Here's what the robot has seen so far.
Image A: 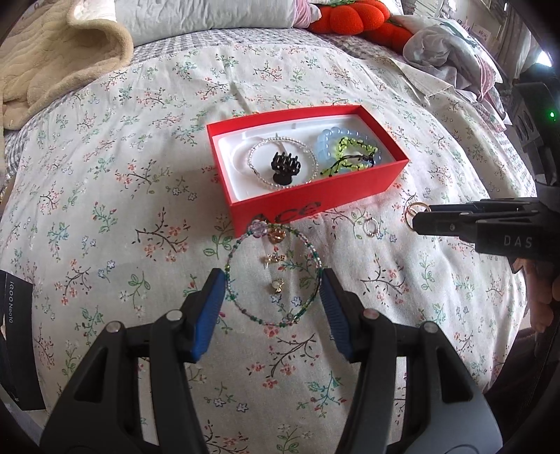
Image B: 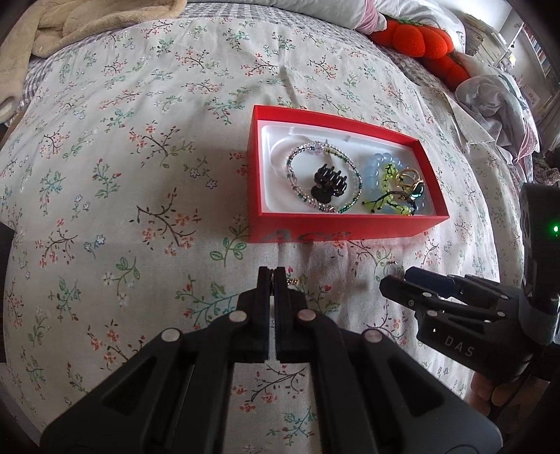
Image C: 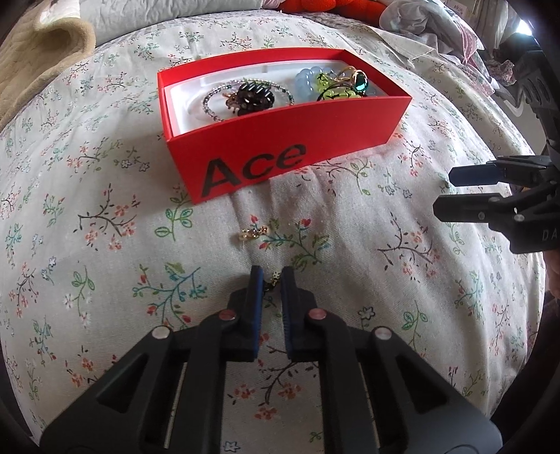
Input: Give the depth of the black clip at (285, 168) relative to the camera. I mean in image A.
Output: Roughly 16.9 centimeters from the viewpoint.
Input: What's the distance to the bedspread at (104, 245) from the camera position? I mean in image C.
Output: Somewhere near 11.2 centimeters.
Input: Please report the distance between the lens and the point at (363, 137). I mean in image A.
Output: Around 20.4 centimeters.
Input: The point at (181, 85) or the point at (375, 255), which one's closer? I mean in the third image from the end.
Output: The point at (375, 255) is the nearer one.
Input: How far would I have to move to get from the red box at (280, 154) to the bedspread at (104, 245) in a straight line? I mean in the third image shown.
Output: Close to 13.0 centimeters.
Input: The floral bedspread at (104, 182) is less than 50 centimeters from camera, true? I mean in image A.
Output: yes
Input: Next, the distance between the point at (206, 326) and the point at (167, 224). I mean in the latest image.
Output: My estimate is 7.9 centimeters.
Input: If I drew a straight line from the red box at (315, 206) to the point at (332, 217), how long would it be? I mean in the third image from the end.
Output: Estimated: 2.4 centimeters.
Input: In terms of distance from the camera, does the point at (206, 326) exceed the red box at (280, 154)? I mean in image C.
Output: no
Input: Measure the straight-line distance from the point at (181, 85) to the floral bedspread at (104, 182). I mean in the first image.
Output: The distance is about 22.6 centimeters.
